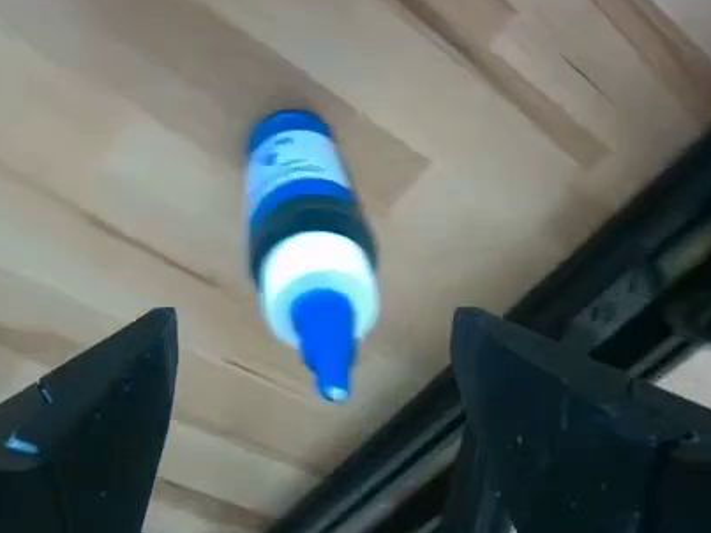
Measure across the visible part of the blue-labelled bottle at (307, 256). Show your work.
Real span ≈ 3.1 cm
Endpoints: (253, 270), (371, 240)
Span in pixels = √((371 - 253)² + (270 - 240)²) = 122 px
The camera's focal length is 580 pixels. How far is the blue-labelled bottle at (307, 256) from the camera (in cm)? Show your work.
Distance = focal length · real span / span in pixels = 580 · 3.1 / 122 = 14.7 cm
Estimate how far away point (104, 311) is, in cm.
25.4
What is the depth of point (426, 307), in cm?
26.7
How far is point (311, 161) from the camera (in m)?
0.170
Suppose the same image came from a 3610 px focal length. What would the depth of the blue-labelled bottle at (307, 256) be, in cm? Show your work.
Distance = focal length · real span / span in pixels = 3610 · 3.1 / 122 = 91.7 cm
